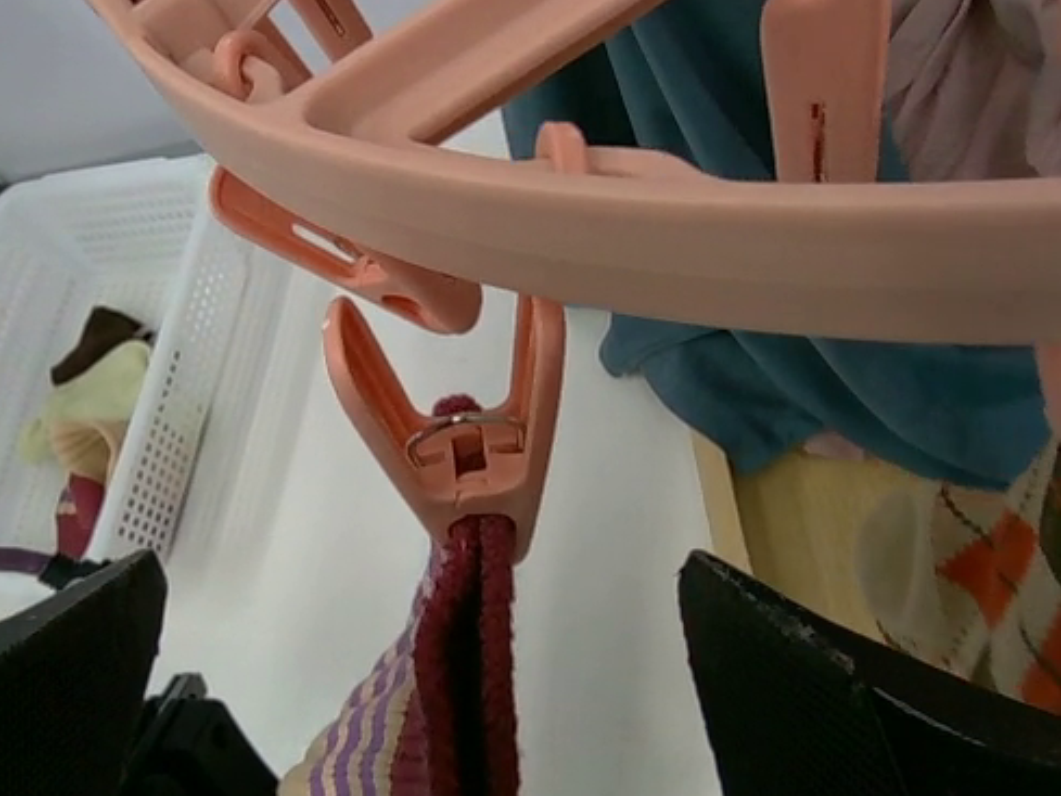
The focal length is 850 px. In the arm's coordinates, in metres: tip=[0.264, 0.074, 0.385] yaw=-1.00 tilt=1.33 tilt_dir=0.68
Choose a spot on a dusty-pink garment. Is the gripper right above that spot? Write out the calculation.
Dusty-pink garment: at (983, 31)
Where the gripper would land: (704, 755)
Error right in the image ≈ 0.164 m
Error up in the image ≈ 0.237 m
Image right, in the arm's axes = (cos(yaw), sin(yaw)) = (cos(-1.00), sin(-1.00)) = (0.540, -0.841)
Image up, in the arm's axes = (-sin(yaw), cos(yaw)) = (0.841, 0.540)
Move = error right · image right + error up · image up = 0.164 · (0.540, -0.841) + 0.237 · (0.841, 0.540) = (0.288, -0.010) m
Goal = tip + move = (0.264, 0.074) + (0.288, -0.010) = (0.552, 0.064) m
Distance to move = √(0.288² + (-0.010)²) = 0.288 m
Lined up (within 0.02 m)? 0.288 ≥ 0.02, so no
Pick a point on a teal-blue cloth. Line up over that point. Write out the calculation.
Teal-blue cloth: at (788, 367)
Where the gripper would land: (704, 755)
Error right in the image ≈ 0.076 m
Error up in the image ≈ 0.174 m
Image right, in the arm's axes = (cos(yaw), sin(yaw)) = (cos(-1.00), sin(-1.00)) = (0.540, -0.841)
Image up, in the arm's axes = (-sin(yaw), cos(yaw)) = (0.841, 0.540)
Move = error right · image right + error up · image up = 0.076 · (0.540, -0.841) + 0.174 · (0.841, 0.540) = (0.187, 0.030) m
Goal = tip + move = (0.264, 0.074) + (0.187, 0.030) = (0.451, 0.104) m
Distance to move = √(0.187² + 0.030²) = 0.189 m
Lined up already (within 0.02 m)? 0.189 ≥ 0.02, so no
